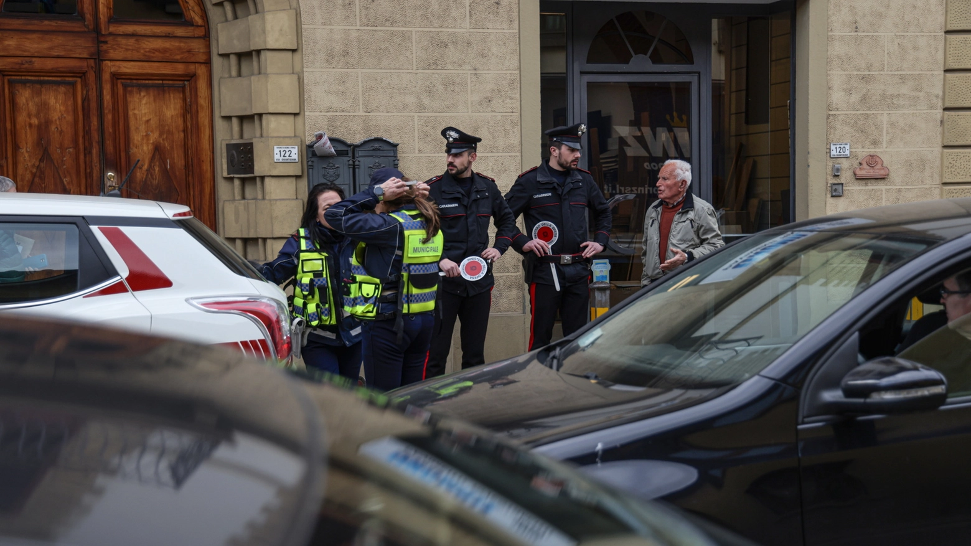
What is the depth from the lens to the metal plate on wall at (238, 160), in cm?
807.0
